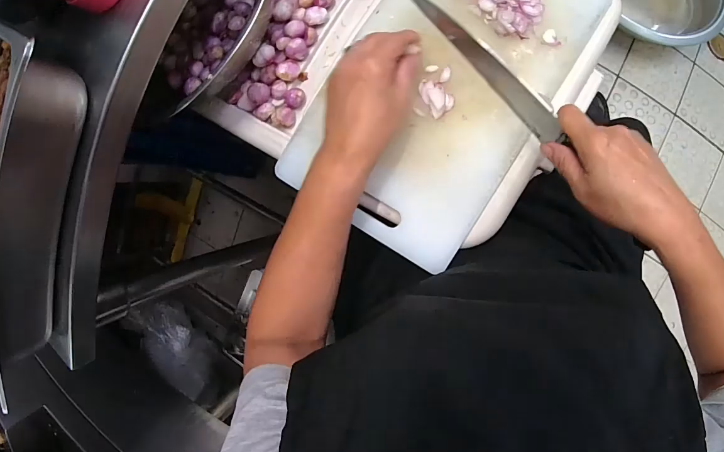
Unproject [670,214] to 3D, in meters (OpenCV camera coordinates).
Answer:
(0.208, -0.014, 0.201)

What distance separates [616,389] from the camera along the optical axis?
0.501 ft

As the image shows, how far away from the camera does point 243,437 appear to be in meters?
0.229

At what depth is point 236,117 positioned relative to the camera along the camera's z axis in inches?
17.24

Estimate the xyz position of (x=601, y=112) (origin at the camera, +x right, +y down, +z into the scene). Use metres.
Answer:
(0.609, -0.318, 0.844)

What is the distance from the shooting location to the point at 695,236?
19.6cm

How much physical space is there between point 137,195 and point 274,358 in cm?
105.6

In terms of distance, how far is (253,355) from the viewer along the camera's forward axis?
1.069 feet

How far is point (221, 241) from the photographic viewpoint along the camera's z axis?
1.244 m

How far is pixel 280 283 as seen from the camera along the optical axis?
0.332 m

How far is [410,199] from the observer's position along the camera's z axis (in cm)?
37.4

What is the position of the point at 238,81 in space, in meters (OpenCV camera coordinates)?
(-0.152, -0.171, 0.422)

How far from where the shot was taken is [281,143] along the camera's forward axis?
41.2 cm

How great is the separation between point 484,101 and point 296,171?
0.663 feet
